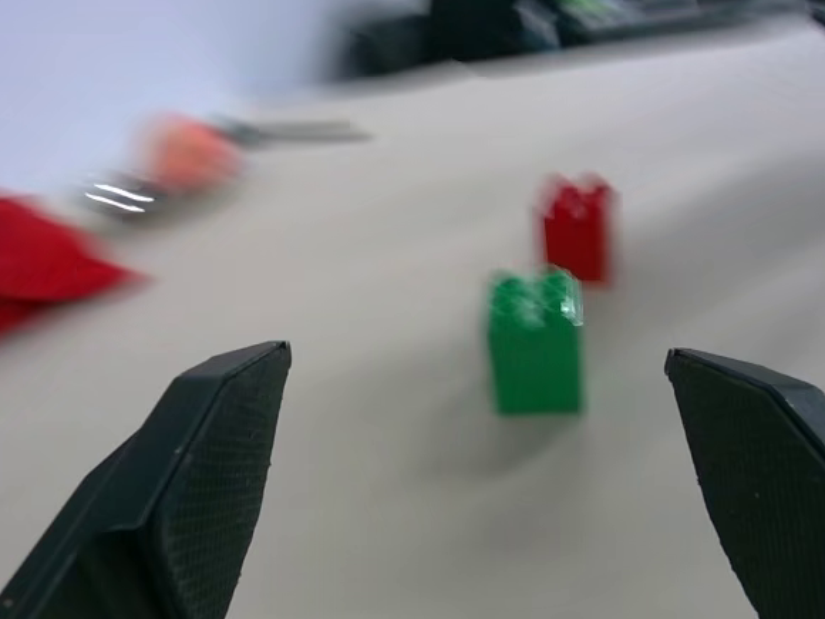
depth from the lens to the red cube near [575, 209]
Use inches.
10.3
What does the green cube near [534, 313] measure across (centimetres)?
3.2
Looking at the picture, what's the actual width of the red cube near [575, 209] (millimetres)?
31
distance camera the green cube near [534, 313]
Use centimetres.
20.0
